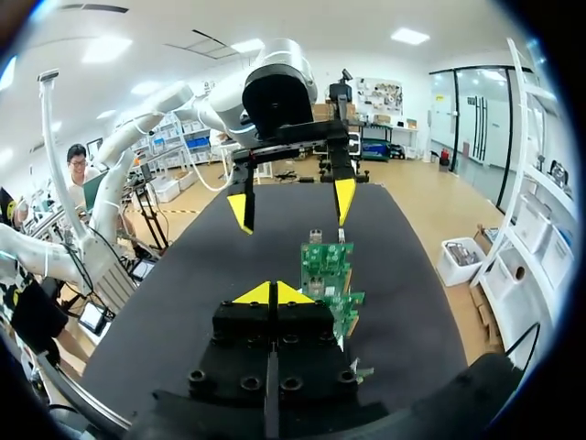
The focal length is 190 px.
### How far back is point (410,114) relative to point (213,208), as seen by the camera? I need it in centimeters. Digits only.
245.0

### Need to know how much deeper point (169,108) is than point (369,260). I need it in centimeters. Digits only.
14.3

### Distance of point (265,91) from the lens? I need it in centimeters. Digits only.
15.8

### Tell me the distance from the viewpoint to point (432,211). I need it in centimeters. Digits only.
174.3

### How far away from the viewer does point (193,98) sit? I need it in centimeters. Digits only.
52.3

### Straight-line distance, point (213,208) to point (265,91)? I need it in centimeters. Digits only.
56.8

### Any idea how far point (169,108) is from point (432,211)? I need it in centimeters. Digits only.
249.0

